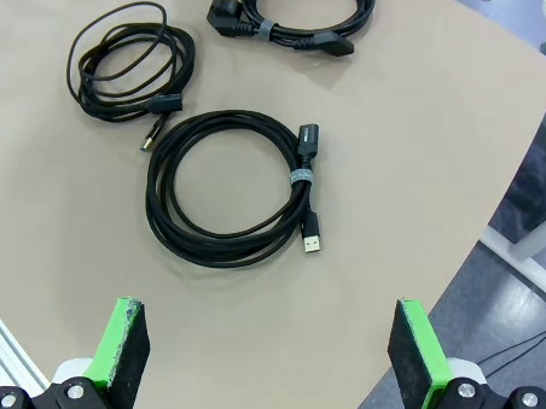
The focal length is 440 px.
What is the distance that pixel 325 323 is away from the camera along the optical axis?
33.7cm

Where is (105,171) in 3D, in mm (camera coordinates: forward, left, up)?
(408, 164, 34)

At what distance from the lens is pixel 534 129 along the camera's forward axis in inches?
15.40

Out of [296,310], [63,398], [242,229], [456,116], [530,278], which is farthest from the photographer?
[530,278]

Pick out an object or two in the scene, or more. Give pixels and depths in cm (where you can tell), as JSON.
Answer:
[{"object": "thinner cable", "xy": [164, 107]}, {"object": "USB cable", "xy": [301, 179]}, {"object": "plug", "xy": [224, 15], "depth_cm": 44.4}]

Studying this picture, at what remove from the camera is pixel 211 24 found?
445mm

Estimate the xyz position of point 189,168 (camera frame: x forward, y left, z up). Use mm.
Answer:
(401, 78, 34)

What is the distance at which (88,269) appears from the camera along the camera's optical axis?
0.37 meters

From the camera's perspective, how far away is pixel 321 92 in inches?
16.65

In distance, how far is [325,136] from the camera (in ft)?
1.32

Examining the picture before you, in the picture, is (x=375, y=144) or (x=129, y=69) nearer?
(x=375, y=144)

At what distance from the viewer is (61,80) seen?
0.47 meters

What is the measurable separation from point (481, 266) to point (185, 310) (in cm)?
110.5

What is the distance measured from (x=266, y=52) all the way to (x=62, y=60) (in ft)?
0.84

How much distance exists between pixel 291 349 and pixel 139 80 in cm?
32.1

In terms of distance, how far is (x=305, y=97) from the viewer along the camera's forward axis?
1.383 feet

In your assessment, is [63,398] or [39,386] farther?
[39,386]

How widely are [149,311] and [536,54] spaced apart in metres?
0.50
